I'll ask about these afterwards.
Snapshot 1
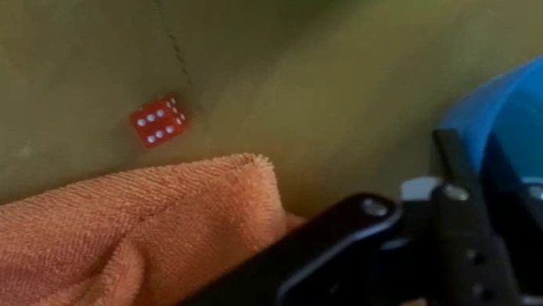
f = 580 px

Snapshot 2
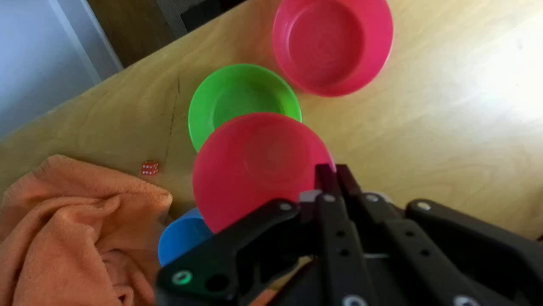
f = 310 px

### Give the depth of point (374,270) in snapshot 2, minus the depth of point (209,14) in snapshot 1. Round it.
-0.14 m

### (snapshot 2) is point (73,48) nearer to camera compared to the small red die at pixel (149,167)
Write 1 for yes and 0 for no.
0

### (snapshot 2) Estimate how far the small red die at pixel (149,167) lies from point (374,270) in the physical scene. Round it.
Roughly 0.33 m

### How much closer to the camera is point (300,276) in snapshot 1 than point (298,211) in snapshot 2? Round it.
0.02 m

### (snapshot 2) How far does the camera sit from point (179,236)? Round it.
Roughly 0.32 m

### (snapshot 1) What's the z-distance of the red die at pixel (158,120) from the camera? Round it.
Roughly 0.23 m

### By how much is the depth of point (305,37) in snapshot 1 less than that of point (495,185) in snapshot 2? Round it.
0.15 m

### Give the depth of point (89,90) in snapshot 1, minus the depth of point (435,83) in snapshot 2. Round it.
-0.12 m

